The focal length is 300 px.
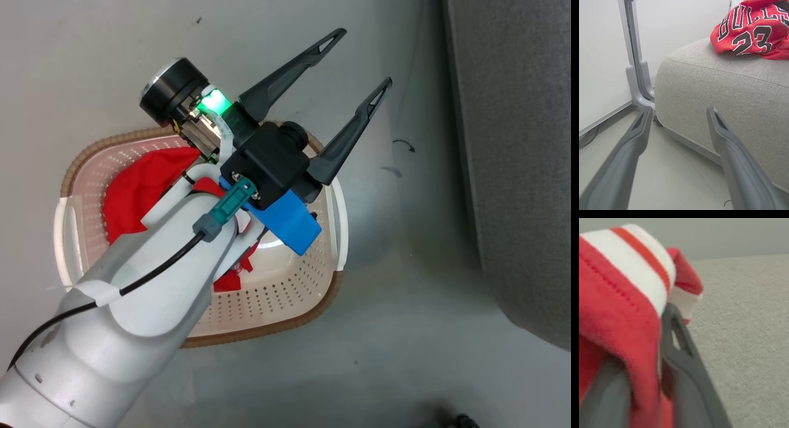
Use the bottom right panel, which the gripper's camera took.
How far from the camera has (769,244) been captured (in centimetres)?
101.3

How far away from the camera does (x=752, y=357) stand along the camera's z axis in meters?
0.25

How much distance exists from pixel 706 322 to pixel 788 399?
0.09 meters

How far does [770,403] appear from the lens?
21.8 centimetres

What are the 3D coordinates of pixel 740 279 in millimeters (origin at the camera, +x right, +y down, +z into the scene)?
(69, -53, 371)

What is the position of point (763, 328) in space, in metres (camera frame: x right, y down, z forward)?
(0.074, 0.005, 0.291)

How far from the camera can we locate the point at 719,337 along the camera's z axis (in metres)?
0.26

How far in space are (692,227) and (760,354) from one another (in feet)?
1.83

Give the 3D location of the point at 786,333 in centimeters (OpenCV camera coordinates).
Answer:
(9.7, 0.9, 29.5)

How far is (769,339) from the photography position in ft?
0.92

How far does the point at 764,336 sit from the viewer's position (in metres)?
0.28

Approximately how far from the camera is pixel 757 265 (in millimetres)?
430

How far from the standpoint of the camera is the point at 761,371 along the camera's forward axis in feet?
0.79

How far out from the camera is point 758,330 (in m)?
0.28
